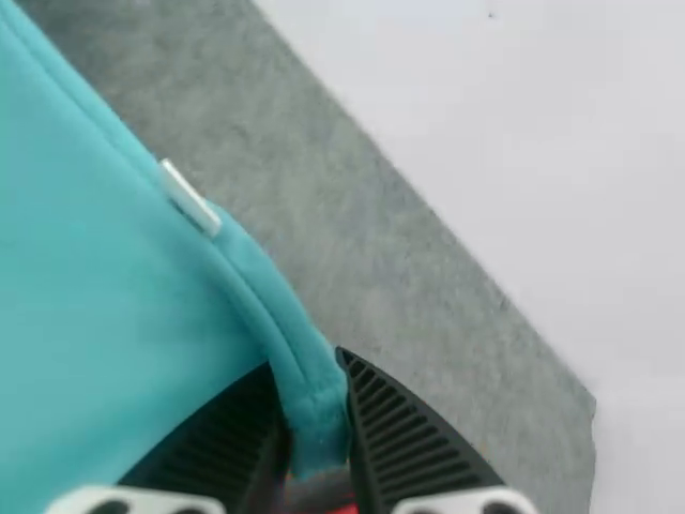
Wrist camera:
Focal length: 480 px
From where the picture was taken, the surface at column 658, row 290 is about 0.440 m away.
The camera's distance to the surface at column 262, row 60 comes out to 0.322 m.
The Euclidean distance from the surface at column 262, row 60 to the surface at column 613, row 186 measures 0.279 m.
The distance from the camera to the surface at column 533, row 99 is 0.344 m.
The distance from the camera to the surface at column 314, row 421 is 0.106 m.
Between the surface at column 297, row 84 and the surface at column 543, row 387, the one that comes first in depth is the surface at column 297, row 84.
